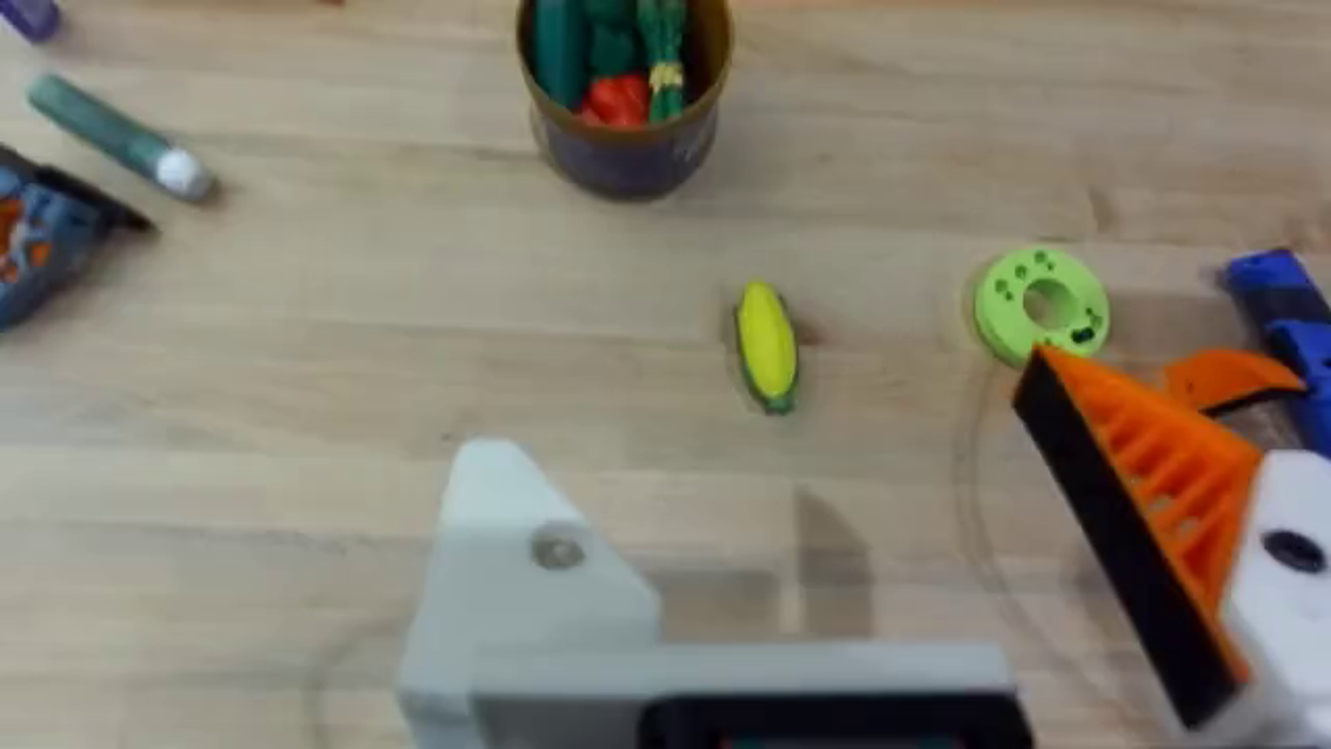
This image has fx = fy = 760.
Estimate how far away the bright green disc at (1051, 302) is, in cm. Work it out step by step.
Physical size ≈ 9.8 cm
Opposite edges: (969, 316), (1104, 294)
Size in the image = √((1104 − 969)² + (316 − 294)²) = 137 px
Distance from the camera = focal length × physical size / size in the image = 760 × 9.8 / 137 = 54.4 cm
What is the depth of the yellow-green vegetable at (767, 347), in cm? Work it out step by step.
Physical size ≈ 4.0 cm
Opposite edges: (737, 347), (797, 347)
Size in the image = 797 − 737 = 60 px
Distance from the camera = focal length × physical size / size in the image = 760 × 4.0 / 60 = 50.7 cm
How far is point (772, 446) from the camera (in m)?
0.530
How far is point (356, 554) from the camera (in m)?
0.482
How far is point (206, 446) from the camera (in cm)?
50.6
